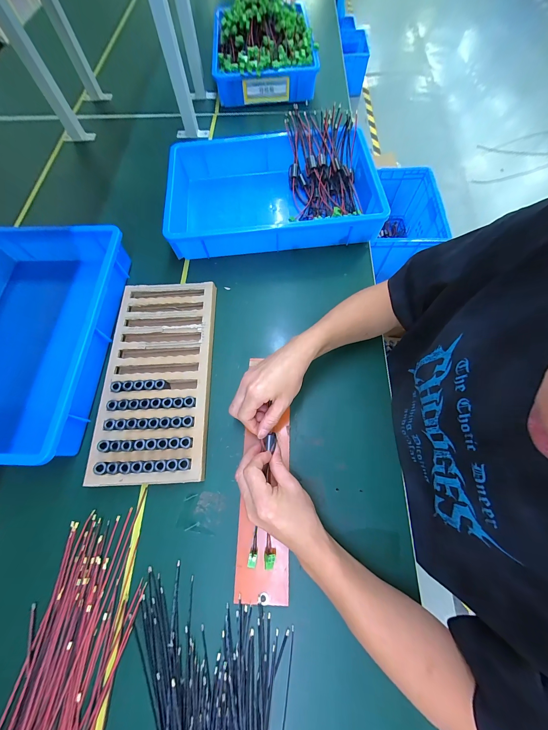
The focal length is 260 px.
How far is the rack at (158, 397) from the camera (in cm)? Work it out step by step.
Endpoints: (159, 285), (146, 485)
Actual span ≈ 35.3 cm
Span in the image = sqrt((159 - 146)^2 + (485 - 285)^2) = 200 px
Distance from the camera = focal length * actual span / span in the image = 260 * 35.3 / 200 = 45.9 cm
